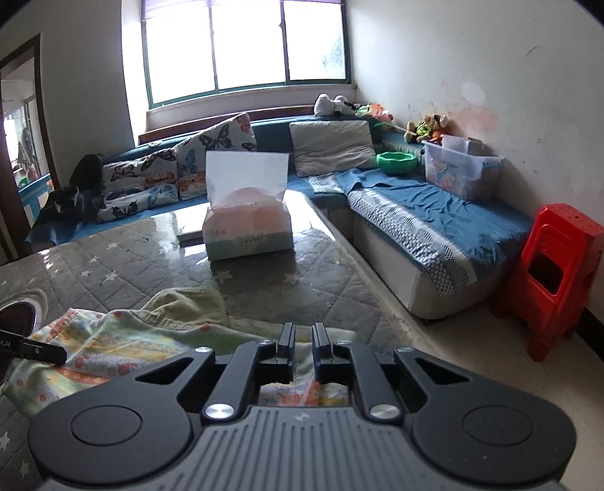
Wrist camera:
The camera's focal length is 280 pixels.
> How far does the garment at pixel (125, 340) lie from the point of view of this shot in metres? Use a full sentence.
Relative to the camera, the garment at pixel (125, 340) sits at a depth of 0.22 meters.
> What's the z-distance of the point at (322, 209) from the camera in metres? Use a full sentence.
The estimated depth of the point at (322, 209) from the camera is 1.50 meters.
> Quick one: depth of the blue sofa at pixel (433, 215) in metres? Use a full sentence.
In camera coordinates, the blue sofa at pixel (433, 215) has a depth of 1.15 meters.
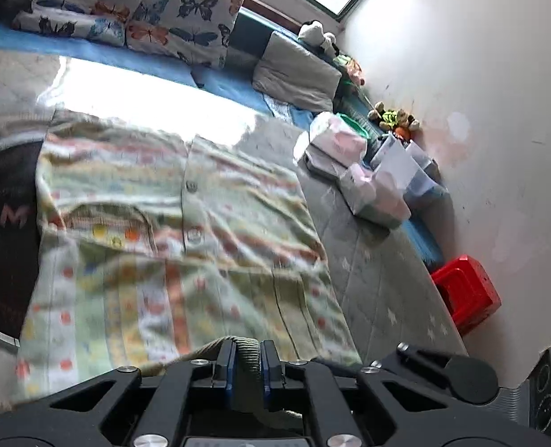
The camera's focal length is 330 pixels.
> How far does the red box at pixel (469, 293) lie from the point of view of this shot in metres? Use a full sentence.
Relative to the camera, the red box at pixel (469, 293) sits at a depth of 1.32 meters.
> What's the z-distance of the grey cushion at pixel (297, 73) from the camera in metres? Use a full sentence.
The estimated depth of the grey cushion at pixel (297, 73) from the camera is 2.00 meters.
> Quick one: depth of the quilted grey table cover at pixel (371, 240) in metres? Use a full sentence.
In camera coordinates, the quilted grey table cover at pixel (371, 240) has a depth of 0.54 meters.
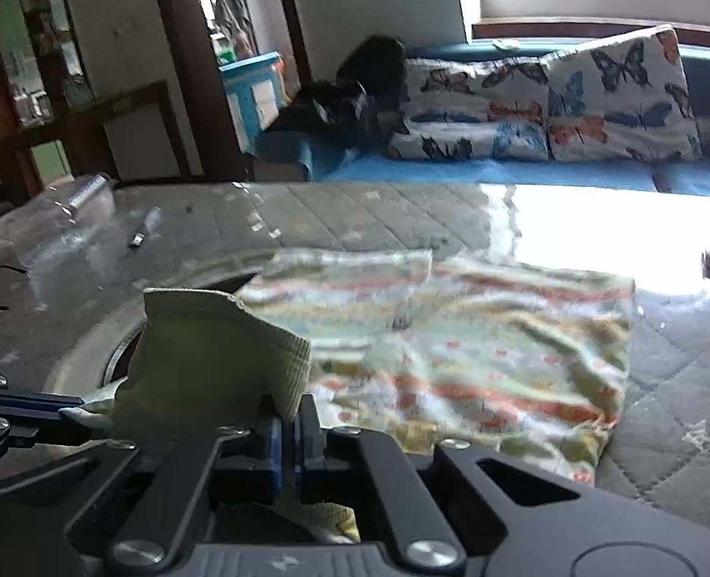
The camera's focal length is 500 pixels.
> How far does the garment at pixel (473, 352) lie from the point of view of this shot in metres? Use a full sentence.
Relative to the camera, the garment at pixel (473, 352) sits at a depth of 0.32 meters.
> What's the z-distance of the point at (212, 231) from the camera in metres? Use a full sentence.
The estimated depth of the point at (212, 231) from the camera is 0.61 meters.
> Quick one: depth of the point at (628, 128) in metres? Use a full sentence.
In camera coordinates, the point at (628, 128) has a depth of 1.53 meters.
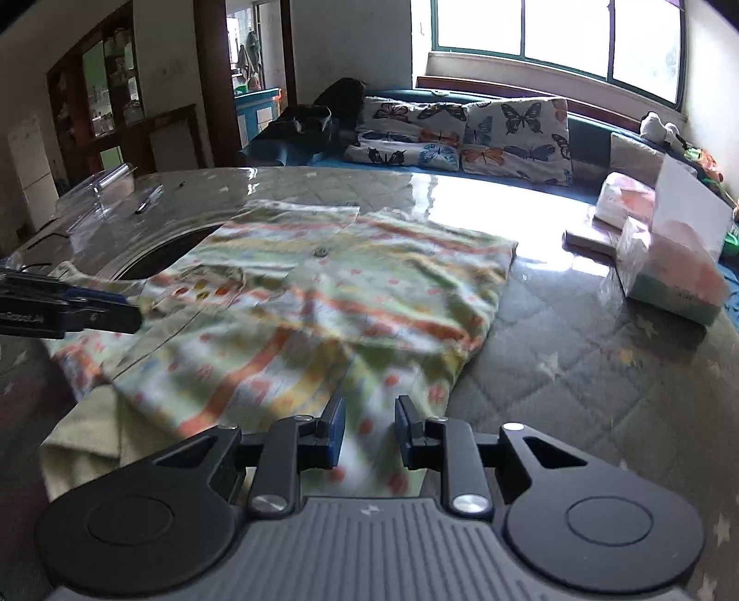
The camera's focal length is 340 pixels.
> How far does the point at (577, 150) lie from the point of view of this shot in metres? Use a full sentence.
Relative to the camera, the point at (577, 150) sits at a depth of 1.44 meters.
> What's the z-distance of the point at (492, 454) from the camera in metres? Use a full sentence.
The estimated depth of the point at (492, 454) from the camera is 0.08 meters.
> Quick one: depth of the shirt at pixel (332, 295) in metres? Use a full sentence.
In camera coordinates, the shirt at pixel (332, 295) has a depth of 0.27 meters.
